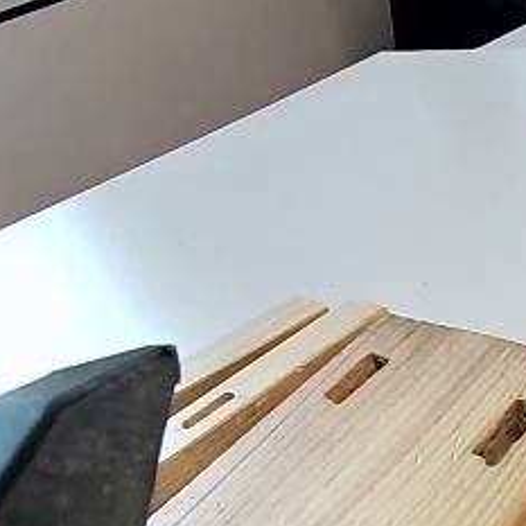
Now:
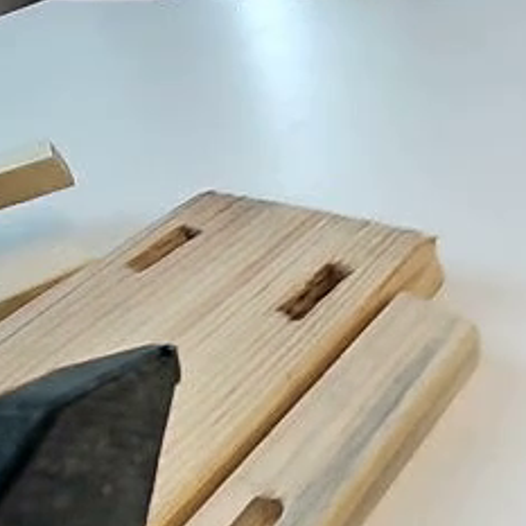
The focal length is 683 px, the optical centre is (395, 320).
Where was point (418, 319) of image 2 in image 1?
out of view
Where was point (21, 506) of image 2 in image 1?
on the gripper
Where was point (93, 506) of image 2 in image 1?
on the gripper
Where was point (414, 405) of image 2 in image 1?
out of view
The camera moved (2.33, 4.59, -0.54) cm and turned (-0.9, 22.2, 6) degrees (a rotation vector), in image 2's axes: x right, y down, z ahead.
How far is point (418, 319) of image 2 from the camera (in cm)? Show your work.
Match in image 1: out of view, so can't triangulate
Depth by eye ≈ 23.8 cm
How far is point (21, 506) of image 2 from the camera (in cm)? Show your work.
Match in image 1: it moves with the camera, so can't triangulate
Depth by eye ≈ 6.4 cm
